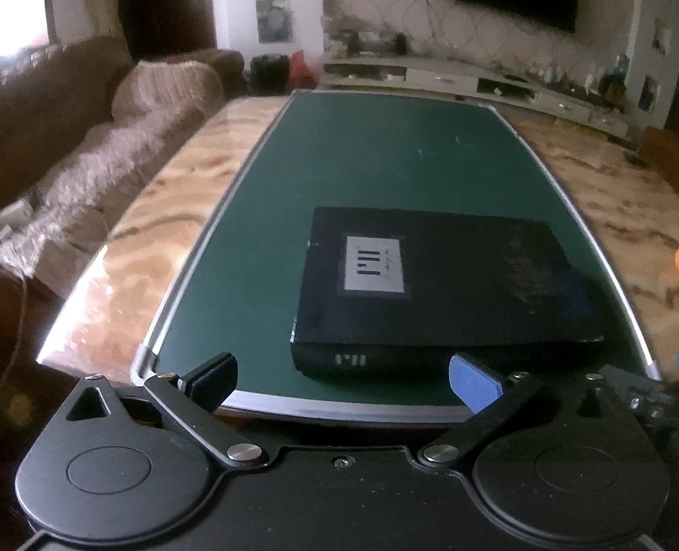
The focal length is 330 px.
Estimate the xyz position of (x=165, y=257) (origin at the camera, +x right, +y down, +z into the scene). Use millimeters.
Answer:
(-224, -23, 390)

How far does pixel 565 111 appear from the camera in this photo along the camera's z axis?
1.665 m

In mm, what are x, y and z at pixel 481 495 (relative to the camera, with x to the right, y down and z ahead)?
(25, 39, 46)

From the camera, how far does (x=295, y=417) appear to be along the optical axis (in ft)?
0.815

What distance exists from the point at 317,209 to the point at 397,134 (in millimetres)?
372

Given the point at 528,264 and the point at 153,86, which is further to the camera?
the point at 153,86

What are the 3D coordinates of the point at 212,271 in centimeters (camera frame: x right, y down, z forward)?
(-14.4, -0.5, 35.9)

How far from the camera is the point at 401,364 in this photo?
244 mm

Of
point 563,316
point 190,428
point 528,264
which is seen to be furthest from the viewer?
point 528,264

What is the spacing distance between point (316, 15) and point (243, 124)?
1637 mm

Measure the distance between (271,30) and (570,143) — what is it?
1.966 metres

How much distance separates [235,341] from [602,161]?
3.133ft

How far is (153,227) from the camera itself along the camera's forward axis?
1.434 feet

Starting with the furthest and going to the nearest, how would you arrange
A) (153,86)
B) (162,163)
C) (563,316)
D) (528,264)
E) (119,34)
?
(119,34), (153,86), (162,163), (528,264), (563,316)

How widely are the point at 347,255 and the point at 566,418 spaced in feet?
0.779

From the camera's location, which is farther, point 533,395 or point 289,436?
point 289,436

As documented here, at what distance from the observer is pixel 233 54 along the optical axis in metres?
1.306

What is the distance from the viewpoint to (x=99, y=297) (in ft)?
1.127

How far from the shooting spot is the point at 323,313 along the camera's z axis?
0.249m

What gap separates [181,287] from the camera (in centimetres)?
34.4

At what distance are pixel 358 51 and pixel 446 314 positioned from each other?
2049mm

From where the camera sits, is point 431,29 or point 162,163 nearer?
point 162,163

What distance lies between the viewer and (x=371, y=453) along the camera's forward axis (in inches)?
2.41
